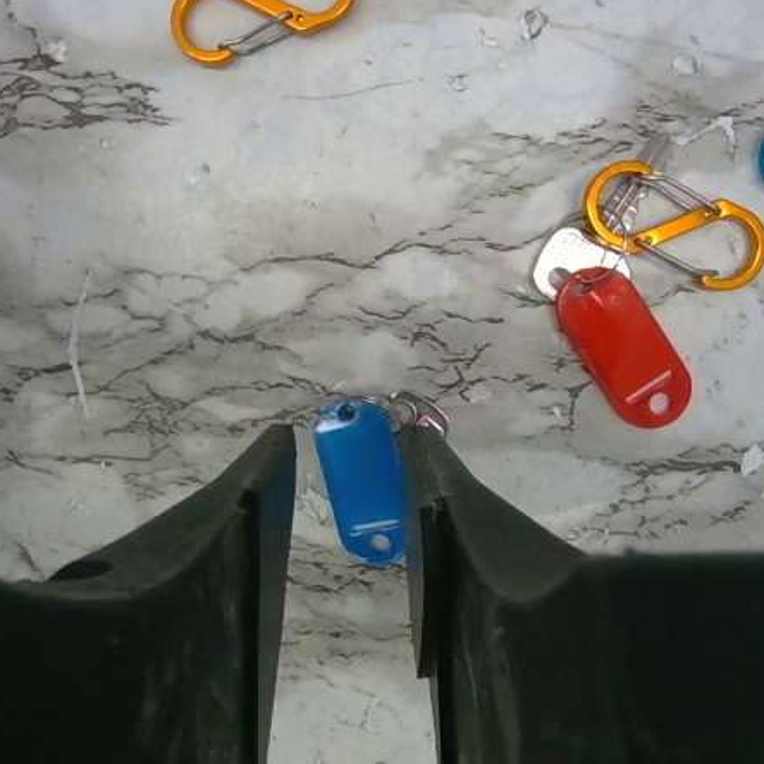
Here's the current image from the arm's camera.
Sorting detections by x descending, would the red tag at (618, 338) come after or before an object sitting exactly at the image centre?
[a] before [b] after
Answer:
[a] before
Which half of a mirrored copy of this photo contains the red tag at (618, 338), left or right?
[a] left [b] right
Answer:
[a] left
